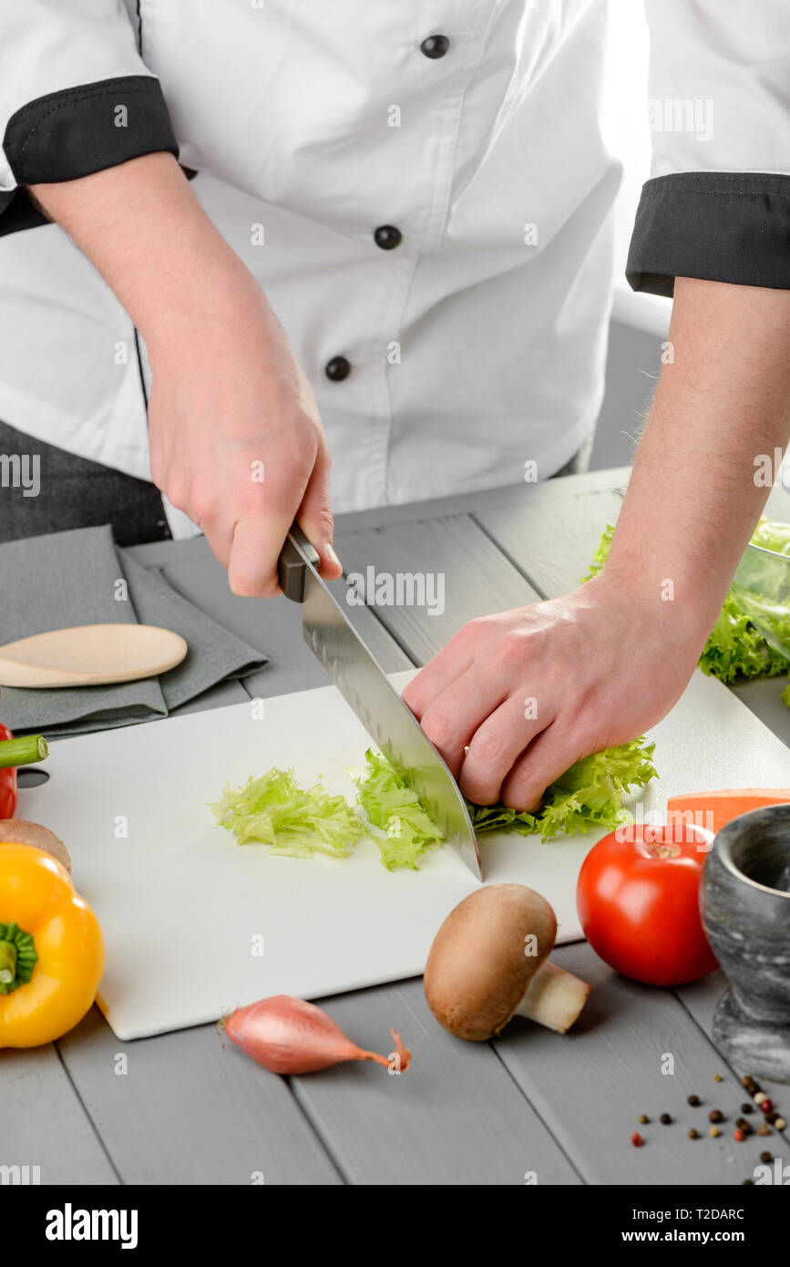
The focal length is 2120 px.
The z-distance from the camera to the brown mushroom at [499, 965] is 90.5 cm.
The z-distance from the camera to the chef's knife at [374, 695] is 108.8 cm.
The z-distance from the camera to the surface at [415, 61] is 119.6 cm.
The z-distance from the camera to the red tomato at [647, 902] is 93.4 cm.
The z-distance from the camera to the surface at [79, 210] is 114.7 cm.
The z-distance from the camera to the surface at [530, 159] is 127.1 cm.
